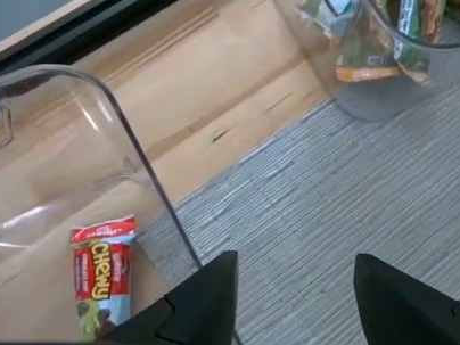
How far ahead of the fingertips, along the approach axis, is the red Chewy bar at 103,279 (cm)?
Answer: The forward distance from the fingertips along the gripper's pointing direction to the red Chewy bar at 103,279 is 9.2 centimetres.
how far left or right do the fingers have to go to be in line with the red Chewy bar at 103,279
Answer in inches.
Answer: The lateral offset of the red Chewy bar at 103,279 from the gripper fingertips is 4.3 inches to the left.
